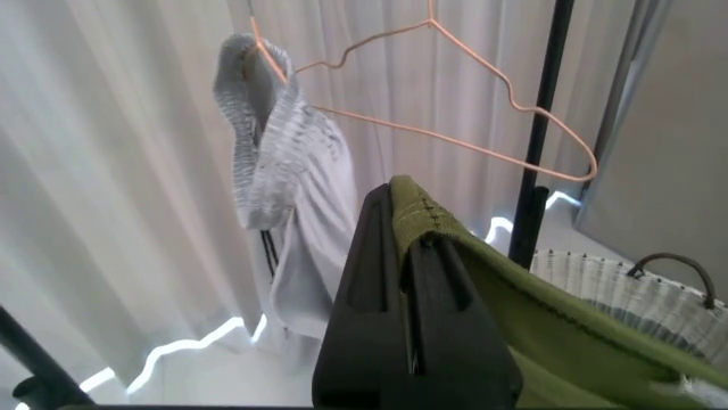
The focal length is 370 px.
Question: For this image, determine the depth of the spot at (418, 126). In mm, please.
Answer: Around 1216 mm.

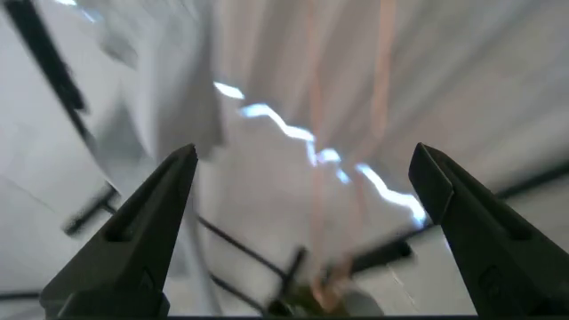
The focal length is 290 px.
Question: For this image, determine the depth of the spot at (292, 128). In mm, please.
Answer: Around 1355 mm.

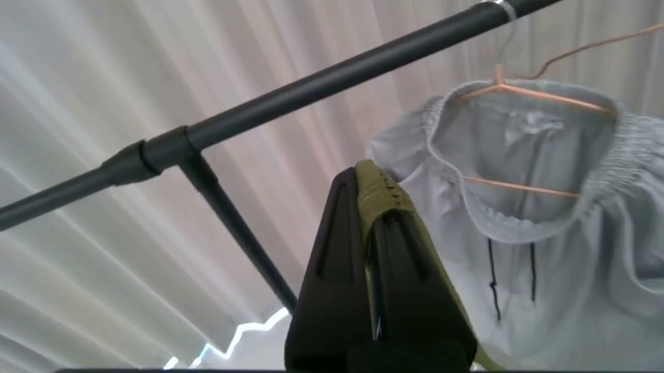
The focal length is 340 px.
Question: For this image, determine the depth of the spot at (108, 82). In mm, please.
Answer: Around 798 mm.

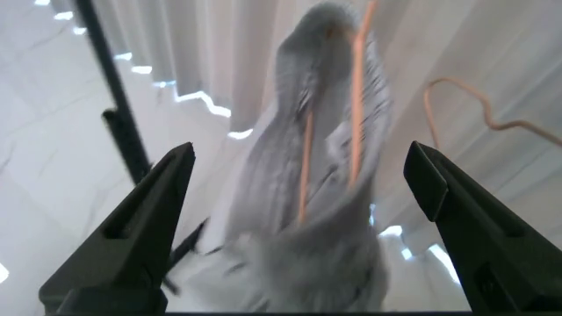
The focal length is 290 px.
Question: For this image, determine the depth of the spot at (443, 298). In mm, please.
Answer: Around 1106 mm.

